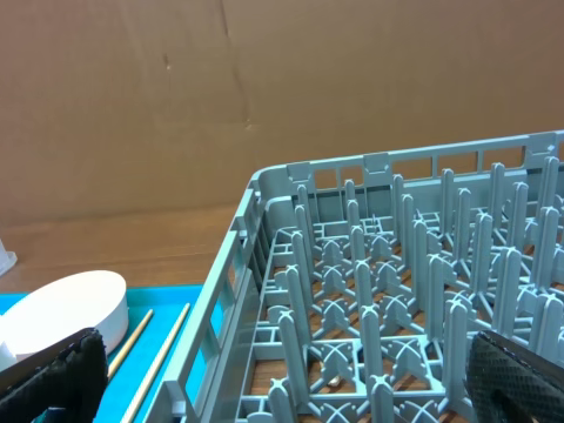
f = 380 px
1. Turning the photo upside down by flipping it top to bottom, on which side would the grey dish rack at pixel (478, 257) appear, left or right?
Right.
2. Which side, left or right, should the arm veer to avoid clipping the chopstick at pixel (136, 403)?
Right.
